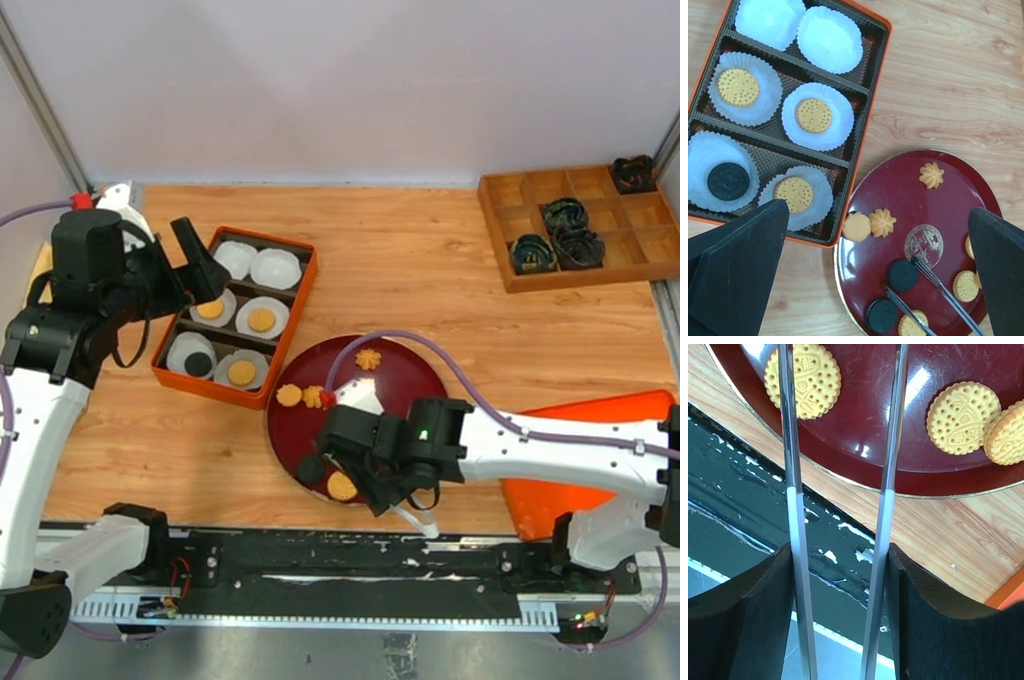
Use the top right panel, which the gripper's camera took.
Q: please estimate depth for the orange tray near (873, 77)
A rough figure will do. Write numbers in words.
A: Forty-three centimetres
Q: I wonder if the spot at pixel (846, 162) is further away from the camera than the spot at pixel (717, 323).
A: Yes
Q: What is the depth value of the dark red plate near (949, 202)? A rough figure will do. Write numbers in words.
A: Fifty-one centimetres
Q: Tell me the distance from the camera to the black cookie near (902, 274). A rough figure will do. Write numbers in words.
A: Forty-six centimetres
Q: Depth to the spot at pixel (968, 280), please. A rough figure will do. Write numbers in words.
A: Forty-nine centimetres
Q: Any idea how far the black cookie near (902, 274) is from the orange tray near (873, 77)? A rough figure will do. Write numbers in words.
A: Twenty-eight centimetres
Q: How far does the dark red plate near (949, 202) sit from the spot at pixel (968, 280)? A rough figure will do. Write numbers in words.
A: Thirteen centimetres
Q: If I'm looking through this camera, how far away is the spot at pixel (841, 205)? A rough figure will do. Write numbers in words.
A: Forty centimetres
